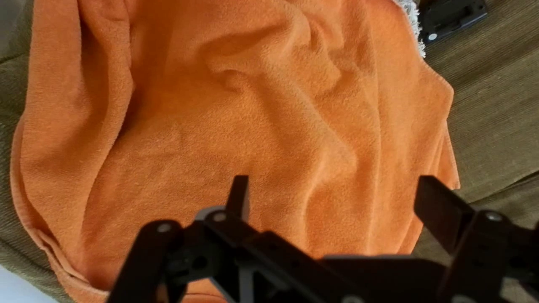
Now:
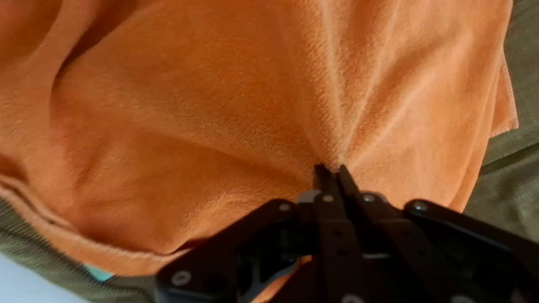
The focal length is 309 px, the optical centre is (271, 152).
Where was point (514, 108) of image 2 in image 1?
[456, 173]
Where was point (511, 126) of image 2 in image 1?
[455, 187]
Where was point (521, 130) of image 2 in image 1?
[463, 189]
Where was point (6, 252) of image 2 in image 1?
[37, 285]
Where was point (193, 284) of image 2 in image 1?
on the gripper
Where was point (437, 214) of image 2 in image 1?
on the gripper
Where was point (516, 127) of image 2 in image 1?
[458, 187]
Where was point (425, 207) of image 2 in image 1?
on the gripper
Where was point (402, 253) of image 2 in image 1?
on the gripper
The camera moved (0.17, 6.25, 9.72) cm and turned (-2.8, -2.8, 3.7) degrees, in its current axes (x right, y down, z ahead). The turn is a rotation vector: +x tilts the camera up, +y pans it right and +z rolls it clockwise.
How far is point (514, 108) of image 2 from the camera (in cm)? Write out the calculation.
Same point in image 1: (456, 173)
Lens distortion: small
Corrected for the turn = (456, 173) rotated by (2.8, 2.8, -3.7) degrees = (477, 145)
Parallax in x = 477 - 514 = -37 px
Pixels from centre = 477 - 271 = 206 px
Depth = (focal length · move right - pixels from centre · move ahead) / parallax = (309 · 0.17 - 206 · 9.72) / (-37) = (52.53 - 2002.32) / (-37) = -1949.79 / (-37) = 52.7 cm
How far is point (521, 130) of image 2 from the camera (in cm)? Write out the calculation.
Same point in image 1: (463, 189)
Lens distortion: small
Corrected for the turn = (463, 189) rotated by (2.8, 2.8, -3.7) degrees = (485, 161)
Parallax in x = 485 - 521 = -36 px
Pixels from centre = 485 - 271 = 214 px
Depth = (focal length · move right - pixels from centre · move ahead) / parallax = (309 · 0.17 - 214 · 9.72) / (-36) = (52.53 - 2080.08) / (-36) = -2027.55 / (-36) = 56.3 cm
